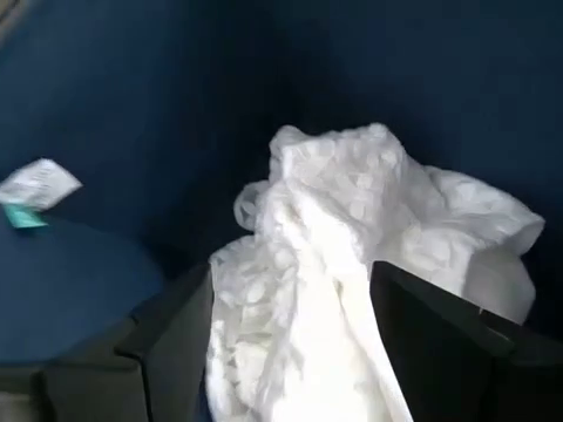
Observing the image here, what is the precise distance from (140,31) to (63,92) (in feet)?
0.204

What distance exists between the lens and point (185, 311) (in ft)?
0.248

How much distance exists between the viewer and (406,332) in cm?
8.6

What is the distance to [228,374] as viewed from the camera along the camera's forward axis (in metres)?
0.267

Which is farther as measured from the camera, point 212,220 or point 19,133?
point 212,220

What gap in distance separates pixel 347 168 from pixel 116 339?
20.8 cm

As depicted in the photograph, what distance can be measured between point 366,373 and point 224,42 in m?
0.245

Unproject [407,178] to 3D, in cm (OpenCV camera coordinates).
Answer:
(8.4, -2.2, 25.9)

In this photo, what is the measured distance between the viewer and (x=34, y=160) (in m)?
0.242

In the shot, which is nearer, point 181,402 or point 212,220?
point 181,402

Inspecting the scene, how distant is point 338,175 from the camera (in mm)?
249

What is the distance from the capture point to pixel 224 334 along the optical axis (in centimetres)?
27.8

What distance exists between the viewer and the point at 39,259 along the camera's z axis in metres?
0.251

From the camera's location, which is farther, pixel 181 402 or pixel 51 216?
pixel 51 216

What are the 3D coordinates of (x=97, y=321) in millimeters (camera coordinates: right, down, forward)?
(-131, 79, 261)

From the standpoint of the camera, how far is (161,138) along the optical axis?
0.301 metres

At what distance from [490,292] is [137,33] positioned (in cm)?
26.7

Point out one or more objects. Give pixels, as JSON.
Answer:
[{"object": "white lace fabric", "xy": [348, 235]}]
